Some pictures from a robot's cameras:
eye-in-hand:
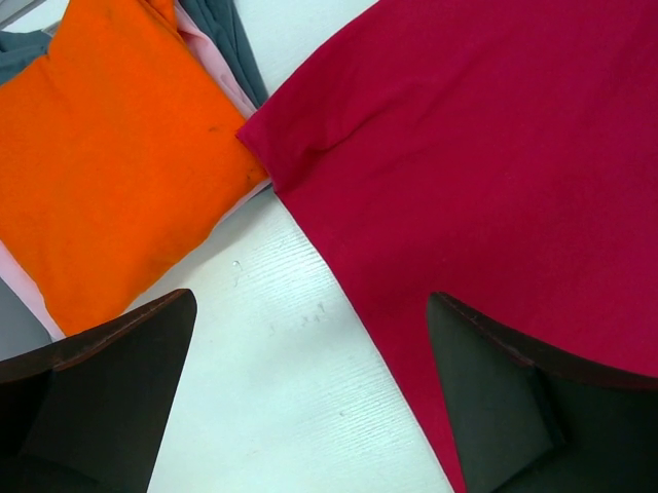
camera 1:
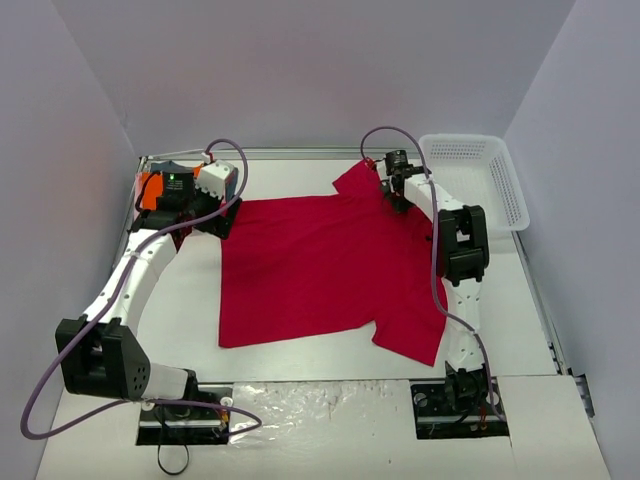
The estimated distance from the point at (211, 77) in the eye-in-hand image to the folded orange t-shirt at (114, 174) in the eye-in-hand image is 9.8 centimetres.
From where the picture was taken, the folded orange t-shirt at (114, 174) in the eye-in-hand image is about 28.6 centimetres away.
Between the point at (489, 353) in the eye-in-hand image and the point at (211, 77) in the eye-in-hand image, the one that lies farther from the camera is the point at (211, 77) in the eye-in-hand image.
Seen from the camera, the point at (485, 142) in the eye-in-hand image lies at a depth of 30.3 centimetres.
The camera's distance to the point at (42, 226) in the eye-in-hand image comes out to 30.7 centimetres.
